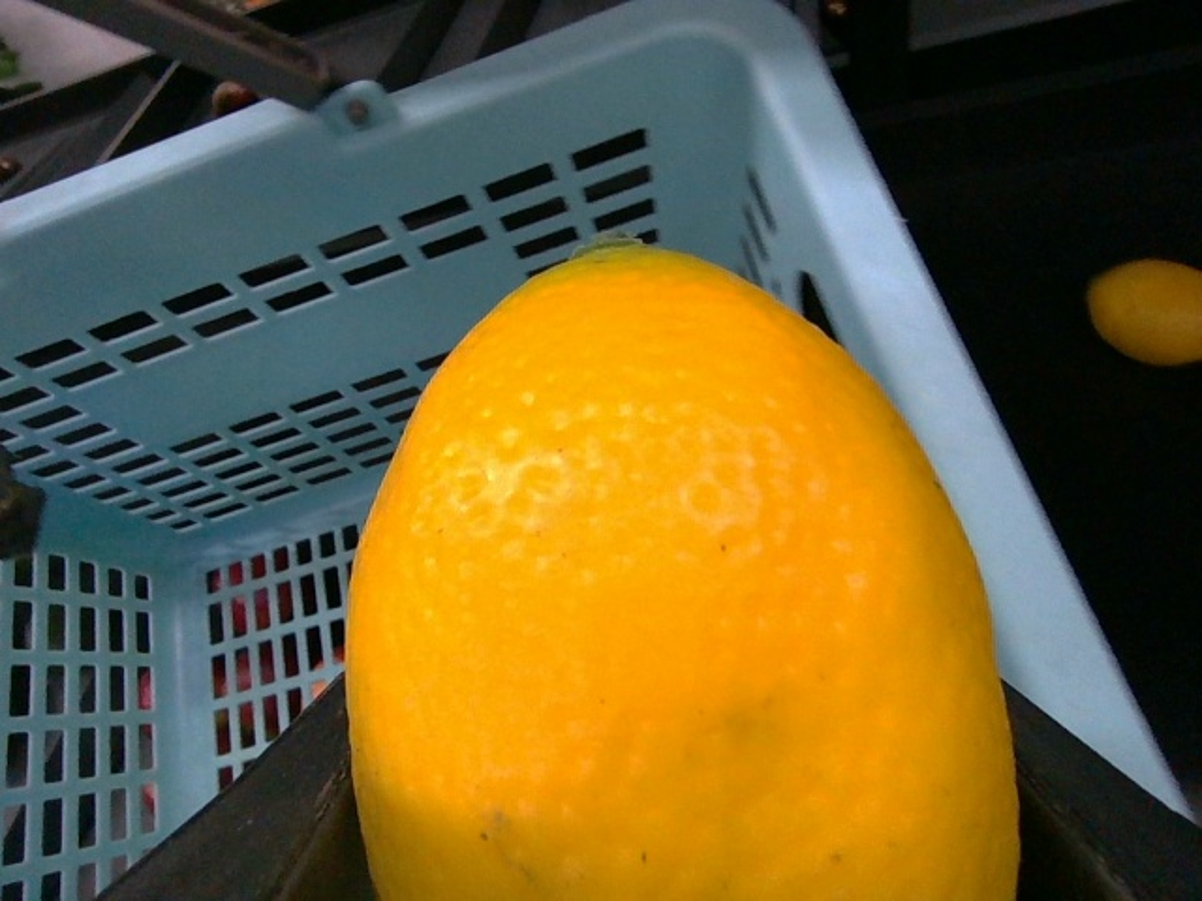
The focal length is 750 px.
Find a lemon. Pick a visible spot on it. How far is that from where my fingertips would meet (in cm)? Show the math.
Where the fingertips would meet: pixel (660, 627), depth ≈ 10.0 cm
Lemon: pixel (677, 565), depth ≈ 5.9 cm
Ahead = object depth − fingertip depth = 5.9 − 10.0 = -4.1 cm
Right of the fingertips ≈ -0.2 cm
Down from the fingertips ≈ -1.4 cm
Straight-line distance = √(ahead² + right² + down²) = √((-4.1)² + (-0.2)² + (-1.4)²) = 4.3 cm
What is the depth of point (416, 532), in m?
0.066
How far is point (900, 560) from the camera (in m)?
0.063
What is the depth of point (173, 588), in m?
0.378
